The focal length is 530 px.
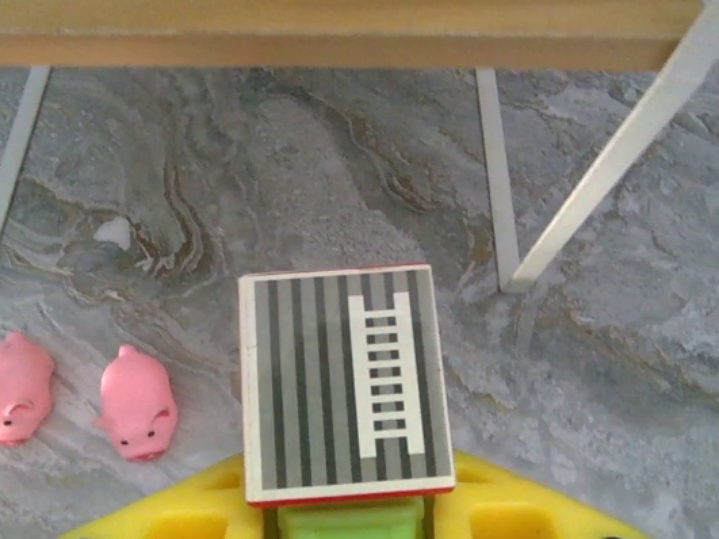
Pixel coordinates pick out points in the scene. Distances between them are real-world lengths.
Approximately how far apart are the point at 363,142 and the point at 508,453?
0.188 m

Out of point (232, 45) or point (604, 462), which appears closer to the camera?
point (232, 45)

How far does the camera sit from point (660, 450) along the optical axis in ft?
0.813

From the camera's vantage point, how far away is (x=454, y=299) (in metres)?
0.276

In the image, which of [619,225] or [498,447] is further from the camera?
[619,225]

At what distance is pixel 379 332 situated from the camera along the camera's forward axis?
0.224 ft

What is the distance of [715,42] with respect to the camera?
0.422 ft

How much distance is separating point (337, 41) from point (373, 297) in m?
0.087

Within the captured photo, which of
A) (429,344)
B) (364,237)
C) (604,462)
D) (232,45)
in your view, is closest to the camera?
(429,344)

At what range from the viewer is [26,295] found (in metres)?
0.267

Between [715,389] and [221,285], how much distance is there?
0.252m

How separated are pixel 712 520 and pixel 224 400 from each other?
0.746 feet

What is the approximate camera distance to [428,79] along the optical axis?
0.340 metres

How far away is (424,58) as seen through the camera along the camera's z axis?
0.137 meters

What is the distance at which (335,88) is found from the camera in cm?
33.4

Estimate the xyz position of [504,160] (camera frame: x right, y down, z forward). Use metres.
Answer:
(0.084, -0.064, 0.313)

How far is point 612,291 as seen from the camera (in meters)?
0.282

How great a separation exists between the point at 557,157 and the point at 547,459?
0.568 ft

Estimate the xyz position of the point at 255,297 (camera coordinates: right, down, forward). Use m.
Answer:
(-0.014, 0.004, 0.070)

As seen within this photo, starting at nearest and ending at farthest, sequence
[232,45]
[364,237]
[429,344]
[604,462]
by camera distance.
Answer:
1. [429,344]
2. [232,45]
3. [604,462]
4. [364,237]

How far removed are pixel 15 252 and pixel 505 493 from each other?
0.293 meters

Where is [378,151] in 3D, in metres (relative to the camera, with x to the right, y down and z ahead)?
(0.011, -0.070, 0.314)

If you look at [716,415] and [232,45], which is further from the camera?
[716,415]
